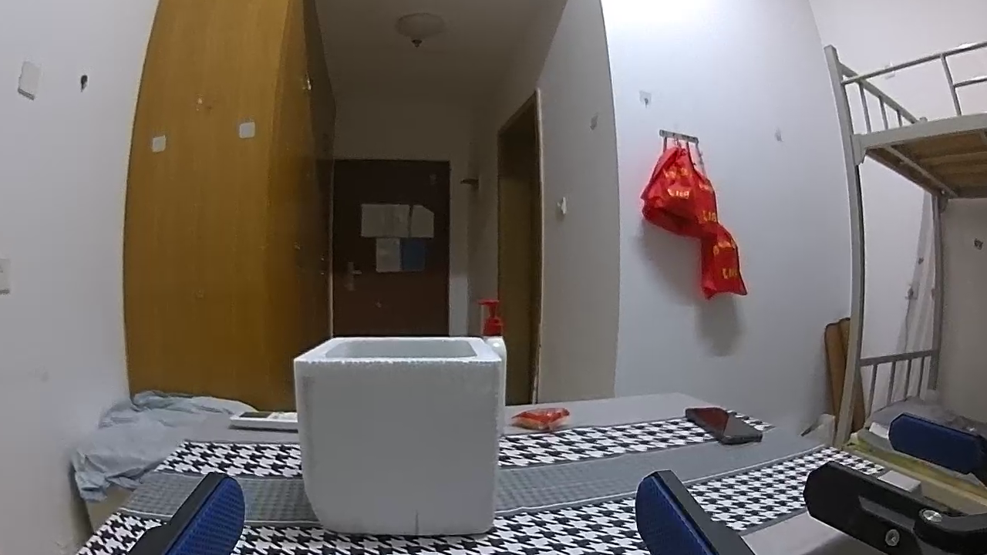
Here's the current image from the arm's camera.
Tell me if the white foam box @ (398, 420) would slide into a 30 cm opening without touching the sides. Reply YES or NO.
YES

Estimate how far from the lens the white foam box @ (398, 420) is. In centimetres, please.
39.1 cm

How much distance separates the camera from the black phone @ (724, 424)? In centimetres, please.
65.8 cm

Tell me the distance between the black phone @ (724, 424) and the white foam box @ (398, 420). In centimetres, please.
56.6 cm

